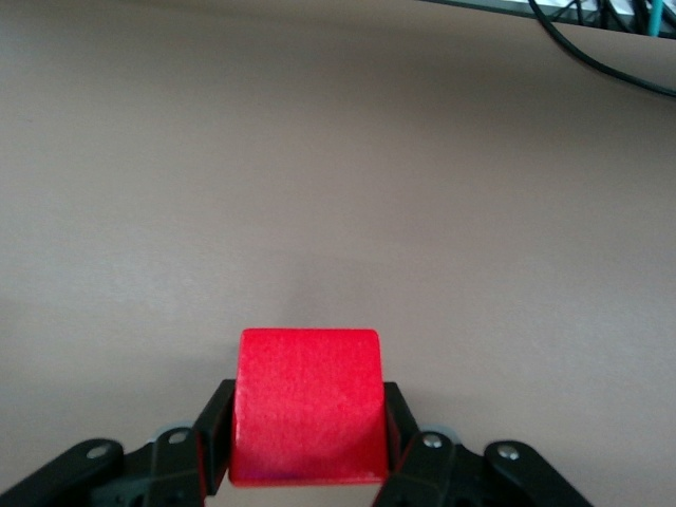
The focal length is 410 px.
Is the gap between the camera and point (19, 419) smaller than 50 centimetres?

yes

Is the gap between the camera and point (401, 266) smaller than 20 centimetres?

no

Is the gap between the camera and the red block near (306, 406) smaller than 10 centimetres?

no

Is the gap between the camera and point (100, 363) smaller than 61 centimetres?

yes

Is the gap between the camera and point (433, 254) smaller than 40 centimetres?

yes

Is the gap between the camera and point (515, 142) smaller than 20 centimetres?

no

